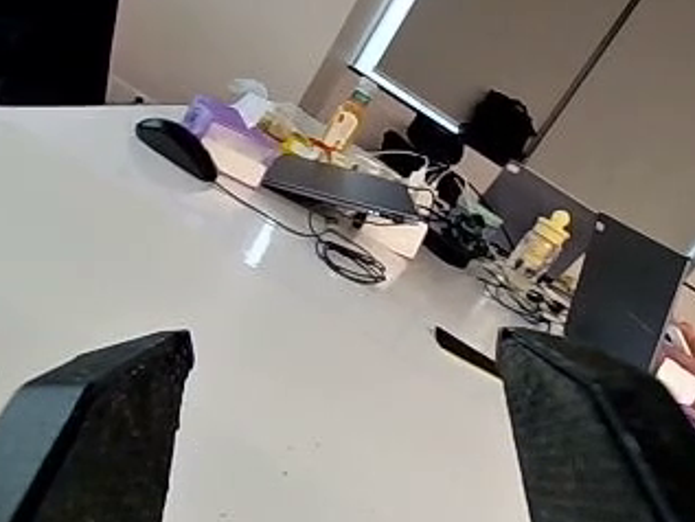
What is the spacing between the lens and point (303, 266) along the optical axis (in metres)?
0.683

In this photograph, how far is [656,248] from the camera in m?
0.974

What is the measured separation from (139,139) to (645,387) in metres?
0.743

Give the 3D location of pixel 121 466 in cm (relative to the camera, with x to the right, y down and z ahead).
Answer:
(-2.6, 2.4, 7.4)

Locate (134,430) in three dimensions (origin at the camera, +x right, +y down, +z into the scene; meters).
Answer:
(-0.026, 0.021, 0.079)

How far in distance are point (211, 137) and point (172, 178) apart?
5.56 inches

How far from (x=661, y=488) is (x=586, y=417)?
0.040 feet

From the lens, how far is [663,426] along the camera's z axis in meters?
0.067

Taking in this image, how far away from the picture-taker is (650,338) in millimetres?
932

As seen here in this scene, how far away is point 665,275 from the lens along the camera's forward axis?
3.079ft

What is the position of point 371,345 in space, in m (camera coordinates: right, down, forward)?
(0.022, 0.077, 0.593)

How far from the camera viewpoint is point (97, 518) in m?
0.067

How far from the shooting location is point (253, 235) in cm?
67.5

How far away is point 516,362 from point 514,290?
49.19 inches

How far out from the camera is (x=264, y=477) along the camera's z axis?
0.326 meters

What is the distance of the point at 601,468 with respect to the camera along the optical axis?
67 millimetres
